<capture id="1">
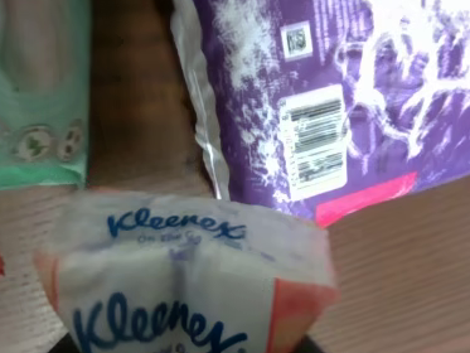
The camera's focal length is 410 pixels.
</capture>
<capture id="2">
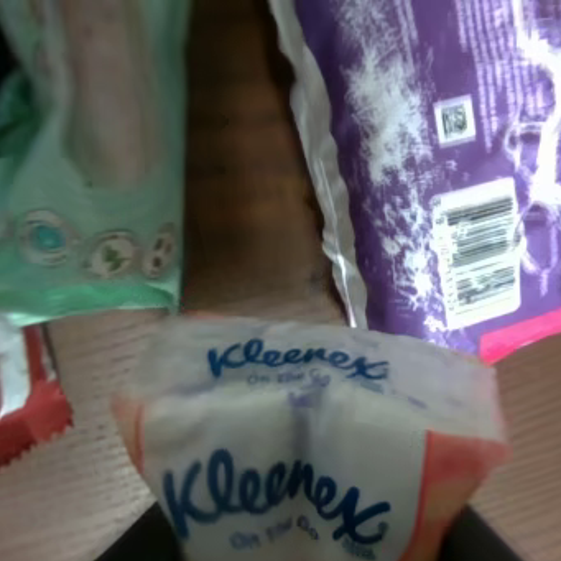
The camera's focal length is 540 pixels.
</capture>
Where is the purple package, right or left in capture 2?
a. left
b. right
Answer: b
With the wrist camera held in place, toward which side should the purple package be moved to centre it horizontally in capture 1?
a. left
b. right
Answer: a
